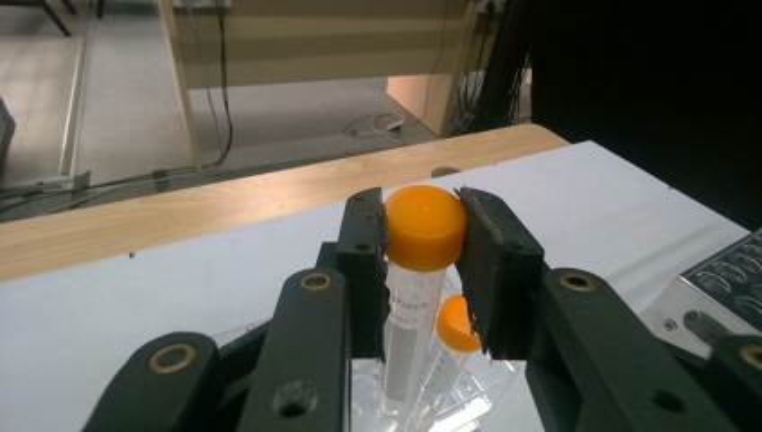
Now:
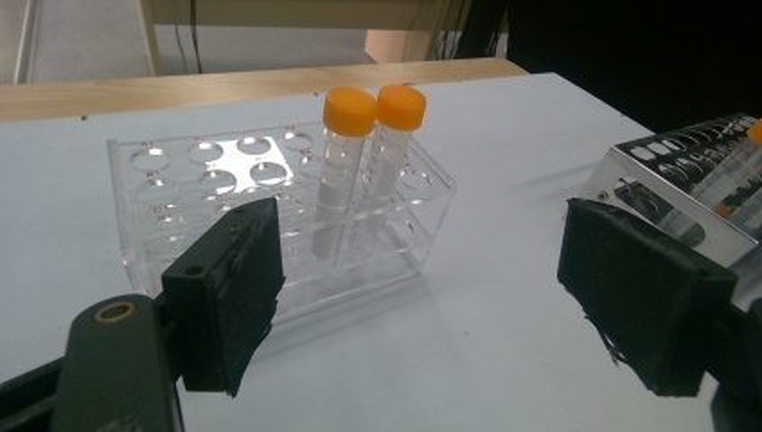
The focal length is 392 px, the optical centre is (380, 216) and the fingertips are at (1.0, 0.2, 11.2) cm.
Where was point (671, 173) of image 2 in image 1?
[751, 310]
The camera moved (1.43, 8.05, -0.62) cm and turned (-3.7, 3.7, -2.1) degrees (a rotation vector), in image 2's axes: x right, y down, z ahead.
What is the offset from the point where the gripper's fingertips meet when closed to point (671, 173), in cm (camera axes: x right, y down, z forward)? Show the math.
In image 1: (751, 310)
Lens distortion: small
With the camera's turn undone = (751, 310) rotated by (3.7, -3.7, 2.1) degrees = (698, 291)
Disparity in y = 291 - 173 = 118 px
Pixels from centre = 291 - 216 = 75 px
Depth = (focal length · move down - pixels from centre · move ahead) / disparity = (392 · 8.05 - 75 · (-0.62)) / 118 = (3155.6 - (-46.5)) / 118 = 3202.1 / 118 = 27.1 cm
Right of the camera ≈ 20.3 cm
Down from the camera ≈ -3.0 cm
From the fingertips = (right, down, depth) - fingertips = (20.3, -3.0, 27.1) - (1.0, 0.2, 11.2) = (19.3, -3.2, 15.9) cm
Between the fingers? no
